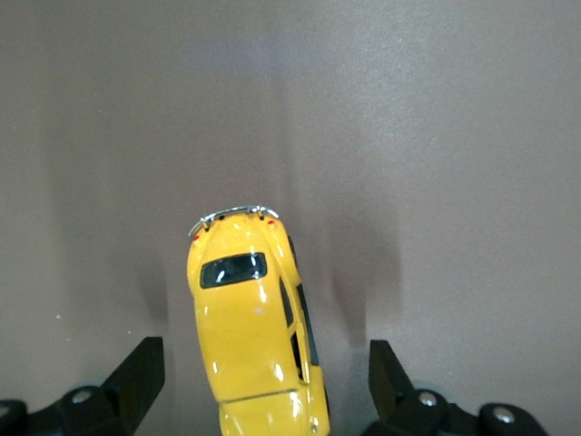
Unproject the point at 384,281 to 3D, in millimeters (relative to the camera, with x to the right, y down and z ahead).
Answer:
(42, 28, 162)

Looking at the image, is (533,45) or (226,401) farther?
(533,45)

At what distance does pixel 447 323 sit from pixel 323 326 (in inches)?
2.23

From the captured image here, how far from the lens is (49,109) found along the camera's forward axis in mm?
167

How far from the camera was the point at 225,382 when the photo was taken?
0.424 ft

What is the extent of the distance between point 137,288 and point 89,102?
0.301ft

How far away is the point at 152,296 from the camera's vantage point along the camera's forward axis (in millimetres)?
168

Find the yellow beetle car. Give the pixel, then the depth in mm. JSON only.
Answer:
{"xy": [255, 328], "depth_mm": 127}

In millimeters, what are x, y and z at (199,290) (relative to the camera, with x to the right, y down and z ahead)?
(-34, 26, 129)

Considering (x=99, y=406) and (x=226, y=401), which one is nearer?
(x=99, y=406)

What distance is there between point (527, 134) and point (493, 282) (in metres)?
0.068

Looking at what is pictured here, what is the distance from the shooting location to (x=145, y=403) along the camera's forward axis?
132 mm

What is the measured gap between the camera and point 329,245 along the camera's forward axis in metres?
0.162

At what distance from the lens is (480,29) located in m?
0.155

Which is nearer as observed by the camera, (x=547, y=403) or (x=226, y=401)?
(x=226, y=401)

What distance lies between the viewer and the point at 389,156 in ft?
0.523

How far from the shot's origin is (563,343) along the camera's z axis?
158 mm

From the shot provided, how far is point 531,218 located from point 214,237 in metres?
0.139
